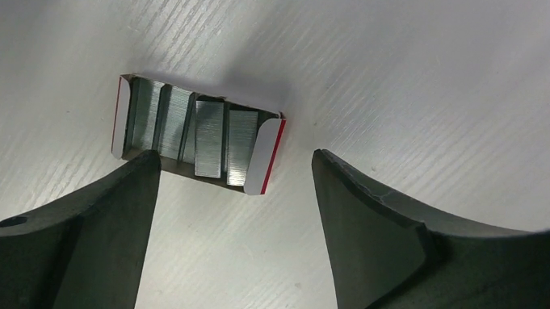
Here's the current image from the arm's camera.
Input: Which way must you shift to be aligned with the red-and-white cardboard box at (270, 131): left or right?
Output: right
